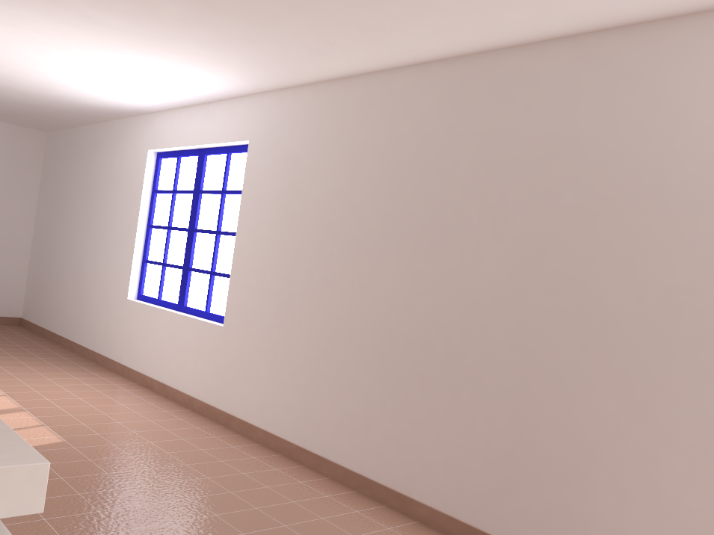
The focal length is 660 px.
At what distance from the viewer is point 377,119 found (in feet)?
13.3

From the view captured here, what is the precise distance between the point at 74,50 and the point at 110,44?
0.43 metres

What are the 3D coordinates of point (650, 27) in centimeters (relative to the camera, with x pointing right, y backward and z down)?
(126, -287, -104)

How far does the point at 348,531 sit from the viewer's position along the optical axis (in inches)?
126

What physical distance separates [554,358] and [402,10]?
1.76 m

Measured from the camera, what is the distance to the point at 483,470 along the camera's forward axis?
3.23m

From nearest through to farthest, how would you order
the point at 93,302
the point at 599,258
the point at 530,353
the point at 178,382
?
the point at 599,258, the point at 530,353, the point at 178,382, the point at 93,302

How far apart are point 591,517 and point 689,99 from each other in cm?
179

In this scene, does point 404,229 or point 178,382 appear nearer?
point 404,229

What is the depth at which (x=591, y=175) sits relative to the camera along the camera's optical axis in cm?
300

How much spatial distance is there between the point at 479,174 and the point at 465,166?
0.11 meters

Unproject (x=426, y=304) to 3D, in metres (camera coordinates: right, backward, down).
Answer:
(0.38, -3.61, 0.20)

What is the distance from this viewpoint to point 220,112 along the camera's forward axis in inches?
213

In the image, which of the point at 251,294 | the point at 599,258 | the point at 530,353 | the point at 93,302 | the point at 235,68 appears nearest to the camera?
the point at 599,258

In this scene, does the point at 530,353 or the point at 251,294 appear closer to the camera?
the point at 530,353

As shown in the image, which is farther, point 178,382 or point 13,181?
point 13,181

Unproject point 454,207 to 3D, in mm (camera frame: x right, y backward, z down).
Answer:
(522, -3541, -321)

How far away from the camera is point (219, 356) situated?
16.5 ft

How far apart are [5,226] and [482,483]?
7.26 metres

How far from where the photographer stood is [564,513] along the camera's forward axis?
2907 millimetres

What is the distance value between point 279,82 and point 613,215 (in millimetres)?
2639

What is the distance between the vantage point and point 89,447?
393 cm

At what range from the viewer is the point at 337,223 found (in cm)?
422
